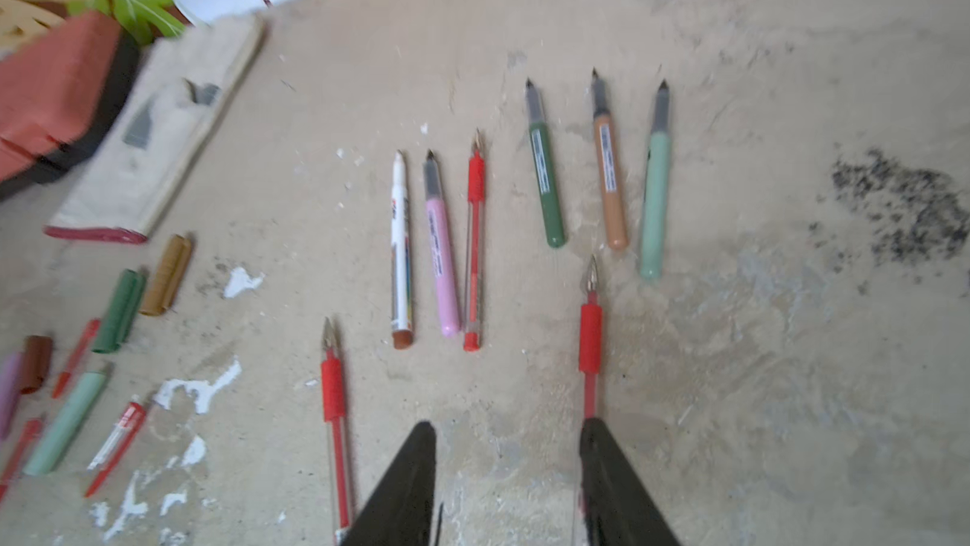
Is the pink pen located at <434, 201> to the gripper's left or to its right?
Left for the pink pen located at <434, 201>.

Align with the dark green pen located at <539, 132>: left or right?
Hmm, right.

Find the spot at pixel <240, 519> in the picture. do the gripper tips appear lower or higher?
In the picture, the gripper tips appear higher than the spot at pixel <240, 519>.

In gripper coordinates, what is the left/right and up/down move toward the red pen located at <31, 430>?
It's 31.9 centimeters left and 15.6 centimeters down.

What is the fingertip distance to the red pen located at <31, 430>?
It's 37.5 centimeters.

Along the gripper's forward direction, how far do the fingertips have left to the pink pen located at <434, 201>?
That'd be 16.8 centimeters.

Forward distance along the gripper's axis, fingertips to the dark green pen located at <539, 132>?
About 18.7 centimeters, forward only.

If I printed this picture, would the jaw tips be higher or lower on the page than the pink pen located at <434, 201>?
The jaw tips are lower in the picture.

